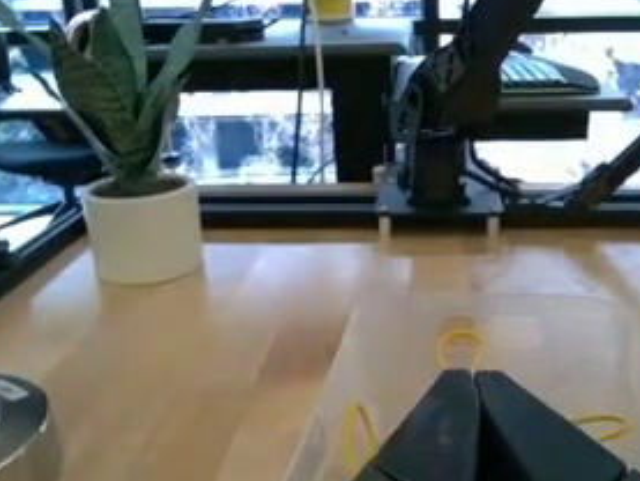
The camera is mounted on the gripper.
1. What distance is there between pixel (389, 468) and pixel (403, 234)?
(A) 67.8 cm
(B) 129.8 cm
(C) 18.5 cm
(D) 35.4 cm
A
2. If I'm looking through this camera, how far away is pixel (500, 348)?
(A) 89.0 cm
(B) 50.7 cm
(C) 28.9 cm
B
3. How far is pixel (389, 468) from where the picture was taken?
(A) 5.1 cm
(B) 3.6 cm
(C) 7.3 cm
C
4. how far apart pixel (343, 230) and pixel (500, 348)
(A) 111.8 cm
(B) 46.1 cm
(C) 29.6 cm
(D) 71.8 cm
C
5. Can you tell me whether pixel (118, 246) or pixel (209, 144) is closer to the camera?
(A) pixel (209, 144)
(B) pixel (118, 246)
B
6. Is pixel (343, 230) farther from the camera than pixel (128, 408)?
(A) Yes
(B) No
A
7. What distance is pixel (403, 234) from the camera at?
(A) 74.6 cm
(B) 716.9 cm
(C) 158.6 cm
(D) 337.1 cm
A
